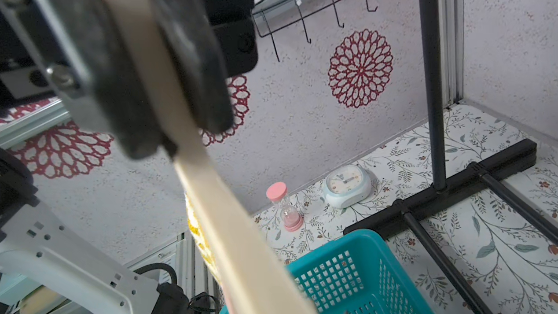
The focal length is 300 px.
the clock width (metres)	0.108
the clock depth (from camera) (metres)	0.651
